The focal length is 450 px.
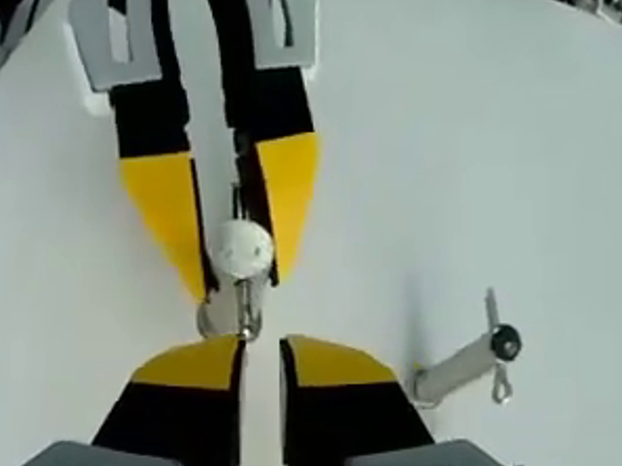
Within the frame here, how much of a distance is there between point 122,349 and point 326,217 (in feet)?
0.37

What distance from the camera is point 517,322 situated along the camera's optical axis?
208 millimetres

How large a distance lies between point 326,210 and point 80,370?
134 millimetres

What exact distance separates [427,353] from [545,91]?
0.870 ft

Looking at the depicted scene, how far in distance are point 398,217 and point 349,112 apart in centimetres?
7.7

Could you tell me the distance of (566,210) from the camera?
0.26 metres

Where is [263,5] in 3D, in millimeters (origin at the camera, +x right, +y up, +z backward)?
(-14, 72, -129)

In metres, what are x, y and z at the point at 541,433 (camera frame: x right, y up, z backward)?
(0.110, -0.099, -0.177)

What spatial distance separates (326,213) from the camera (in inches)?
8.65

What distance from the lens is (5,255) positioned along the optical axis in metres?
0.17

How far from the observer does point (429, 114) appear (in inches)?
10.96

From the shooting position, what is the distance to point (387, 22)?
0.34 m

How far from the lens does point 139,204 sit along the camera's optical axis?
4.70 inches

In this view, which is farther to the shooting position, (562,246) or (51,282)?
(562,246)

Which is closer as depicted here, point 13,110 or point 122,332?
point 122,332

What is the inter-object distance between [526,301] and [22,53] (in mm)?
341

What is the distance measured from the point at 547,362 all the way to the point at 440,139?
14.7 centimetres

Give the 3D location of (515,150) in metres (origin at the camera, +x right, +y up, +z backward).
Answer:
(0.141, 0.049, -0.279)

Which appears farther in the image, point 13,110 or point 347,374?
point 13,110

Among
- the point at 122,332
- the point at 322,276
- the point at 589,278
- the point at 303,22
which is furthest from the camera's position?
the point at 589,278

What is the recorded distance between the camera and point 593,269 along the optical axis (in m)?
0.24

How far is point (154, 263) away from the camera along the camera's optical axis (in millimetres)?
185

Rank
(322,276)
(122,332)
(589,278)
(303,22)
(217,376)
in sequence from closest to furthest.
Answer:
(217,376), (303,22), (122,332), (322,276), (589,278)
